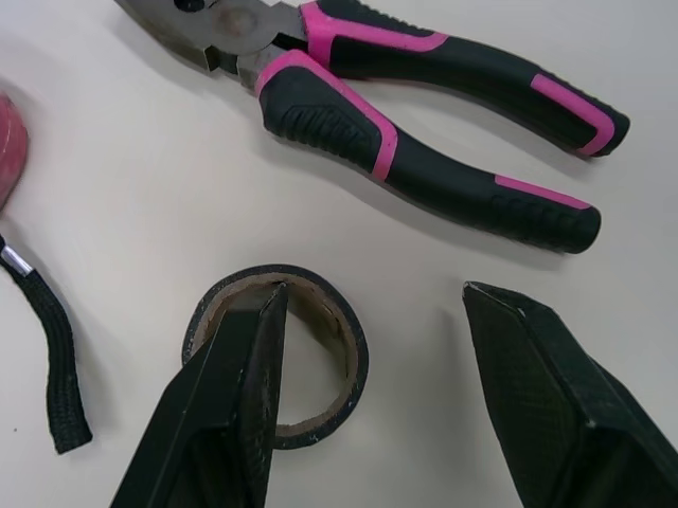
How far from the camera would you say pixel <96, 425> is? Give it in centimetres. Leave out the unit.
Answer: 9.6
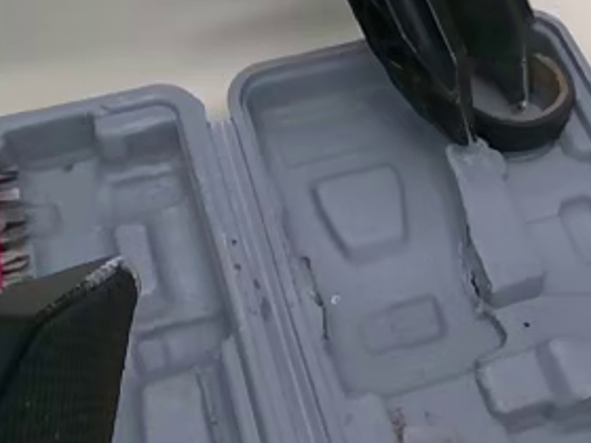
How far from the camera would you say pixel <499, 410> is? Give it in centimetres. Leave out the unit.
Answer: 22.6
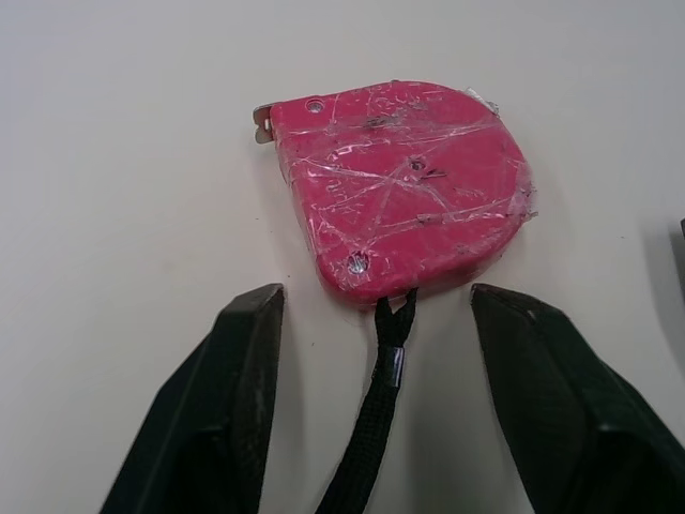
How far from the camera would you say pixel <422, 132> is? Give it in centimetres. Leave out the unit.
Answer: 10.7
